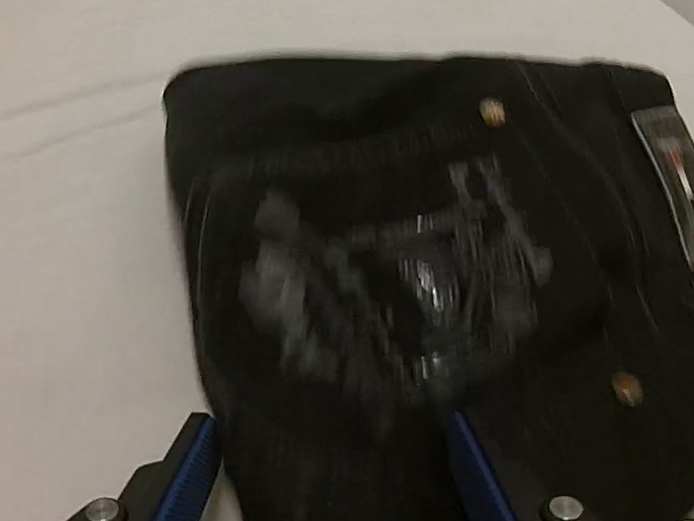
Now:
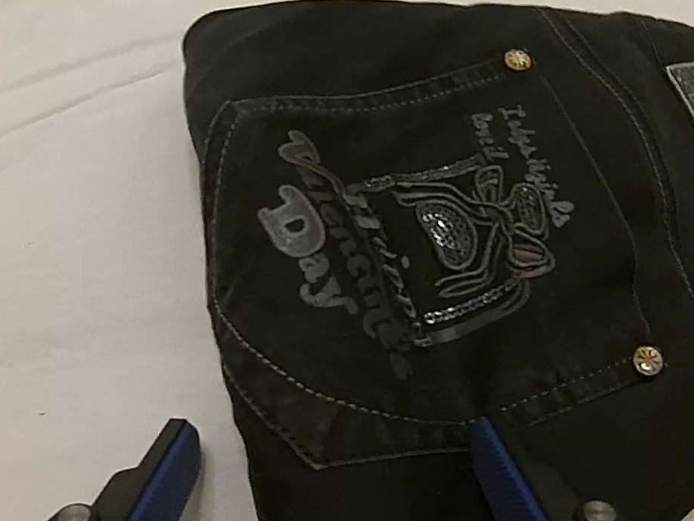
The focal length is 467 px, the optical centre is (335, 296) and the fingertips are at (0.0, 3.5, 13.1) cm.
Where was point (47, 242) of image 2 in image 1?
[29, 285]
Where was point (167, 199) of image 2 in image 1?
[150, 247]
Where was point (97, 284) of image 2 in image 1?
[82, 330]
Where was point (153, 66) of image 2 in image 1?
[133, 110]
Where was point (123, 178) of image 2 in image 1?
[105, 224]
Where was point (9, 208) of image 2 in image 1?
out of view
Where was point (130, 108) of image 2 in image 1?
[110, 152]
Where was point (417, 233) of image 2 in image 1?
[399, 286]
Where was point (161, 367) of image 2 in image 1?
[152, 415]
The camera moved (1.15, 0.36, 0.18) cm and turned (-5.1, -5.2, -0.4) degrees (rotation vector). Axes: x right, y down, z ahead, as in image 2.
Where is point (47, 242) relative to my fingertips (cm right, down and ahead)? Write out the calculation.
In image 1: (29, 285)
Lens distortion: too large to triangulate
Depth ≈ 18.8 cm
Right of the camera ≈ -13.5 cm
Down from the camera ≈ -2.5 cm
Offset = (right, down, depth) − fingertips = (-13.5, -2.5, 18.8) − (0.0, 3.5, 13.1) = (-13.5, -6.0, 5.7) cm
Between the fingers? no
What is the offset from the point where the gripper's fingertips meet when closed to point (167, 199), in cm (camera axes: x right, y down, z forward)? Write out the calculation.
In image 1: (150, 247)
Lens distortion: small
Corrected for the turn = (150, 247) rotated by (5.1, 5.2, 0.4) degrees = (196, 206)
Disparity in x = 196 − 167 = 29 px
Pixels from centre = 196 − 335 = -139 px
Depth = (focal length × move right − pixels from centre × move ahead) ÷ disparity = (467 × 1.15 − (-139) × 0.18) ÷ 29 = (537.05 − (-25.02)) ÷ 29 = 562.07 ÷ 29 = 19.4 cm
Right of the camera ≈ -7.5 cm
Down from the camera ≈ -4.3 cm
Offset = (right, down, depth) − fingertips = (-7.5, -4.3, 19.4) − (0.0, 3.5, 13.1) = (-7.5, -7.8, 6.3) cm
Between the fingers? no
